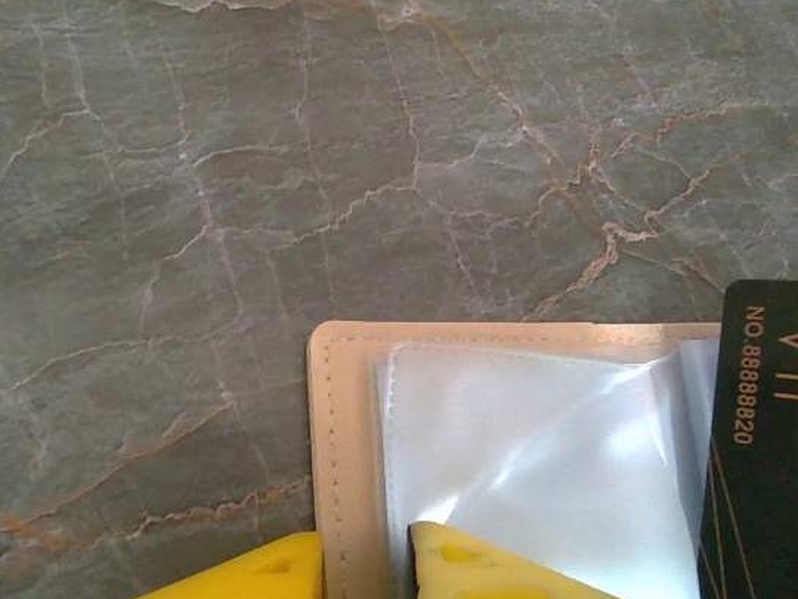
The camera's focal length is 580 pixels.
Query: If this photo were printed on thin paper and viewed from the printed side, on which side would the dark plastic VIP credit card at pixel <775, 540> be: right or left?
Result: right
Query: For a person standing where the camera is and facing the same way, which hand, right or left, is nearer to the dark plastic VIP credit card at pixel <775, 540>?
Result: right
